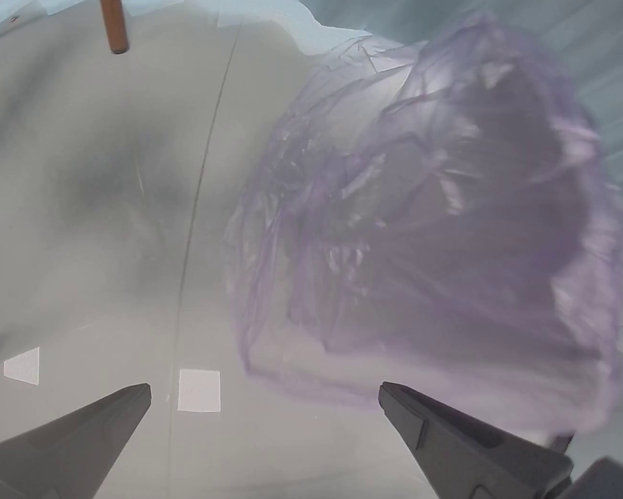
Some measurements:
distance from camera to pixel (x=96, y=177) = 19.5 centimeters
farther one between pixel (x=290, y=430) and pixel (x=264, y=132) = Pixel (x=264, y=132)
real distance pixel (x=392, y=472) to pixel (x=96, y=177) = 56.2 centimeters
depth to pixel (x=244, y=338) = 23.8 centimeters
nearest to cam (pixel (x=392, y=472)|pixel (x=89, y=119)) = Pixel (x=89, y=119)
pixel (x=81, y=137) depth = 19.3 centimeters
